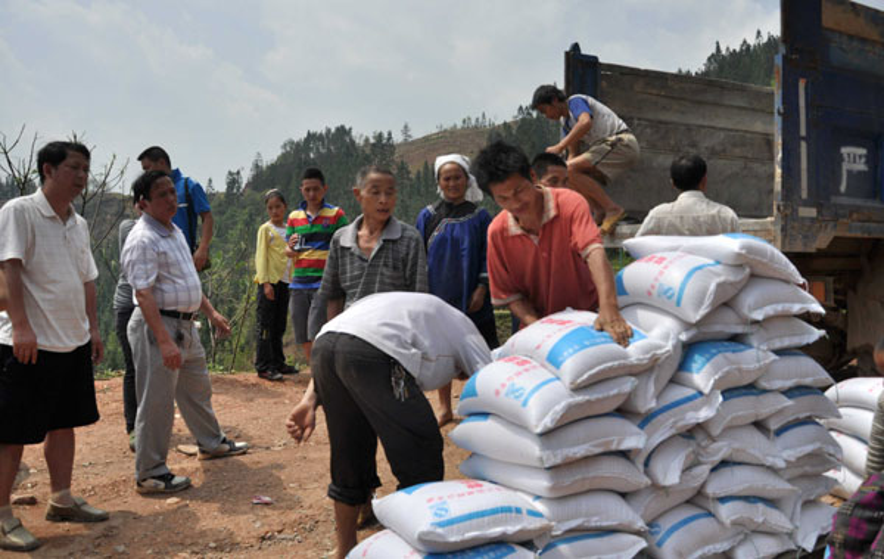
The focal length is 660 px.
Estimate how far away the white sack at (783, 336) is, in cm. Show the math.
Opposite edges: (741, 341), (825, 331)
True size ≈ 31.6 cm
Apparent size = √((825 - 741)² + (341 - 331)²) = 85 px
Distance from the camera = focal length × true size / apparent size = 660 × 31.6 / 85 = 245.4 cm
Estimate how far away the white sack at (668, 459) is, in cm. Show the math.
Opposite edges: (689, 434), (653, 483)
True size ≈ 20.2 cm
Apparent size = √((689 - 653)² + (483 - 434)²) = 61 px
Distance from the camera = focal length × true size / apparent size = 660 × 20.2 / 61 = 218.6 cm
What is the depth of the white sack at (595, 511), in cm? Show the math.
Opposite edges: (530, 496), (646, 529)
True size ≈ 38.3 cm
Apparent size = √((646 - 530)² + (529 - 496)²) = 121 px
Distance from the camera = focal length × true size / apparent size = 660 × 38.3 / 121 = 208.9 cm
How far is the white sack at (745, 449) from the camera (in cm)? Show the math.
Opposite edges: (699, 451), (785, 461)
True size ≈ 30.7 cm
Apparent size = √((785 - 699)² + (461 - 451)²) = 87 px
Distance from the camera = focal length × true size / apparent size = 660 × 30.7 / 87 = 232.9 cm
